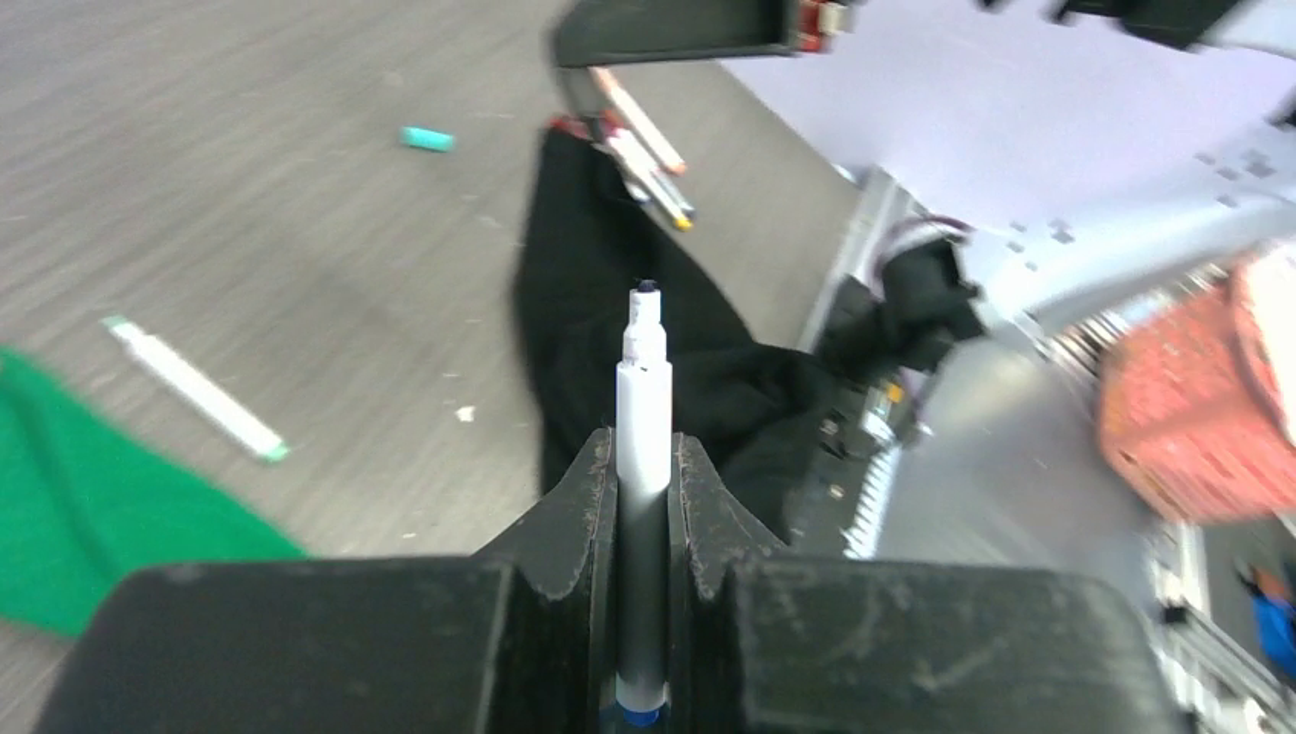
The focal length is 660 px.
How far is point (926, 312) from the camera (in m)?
0.49
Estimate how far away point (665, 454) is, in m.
0.11
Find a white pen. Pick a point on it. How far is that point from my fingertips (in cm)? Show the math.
Where the fingertips would meet: pixel (636, 450), depth ≈ 14.9 cm
White pen: pixel (155, 355), depth ≈ 34.4 cm
Forward = object depth - fingertip depth = 34.4 - 14.9 = 19.5 cm
Right of the fingertips ≈ -25.7 cm
Down from the fingertips ≈ -2.6 cm
Distance = √(forward² + right² + down²) = √(19.5² + (-25.7)² + (-2.6)²) = 32.4 cm
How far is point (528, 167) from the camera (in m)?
0.53
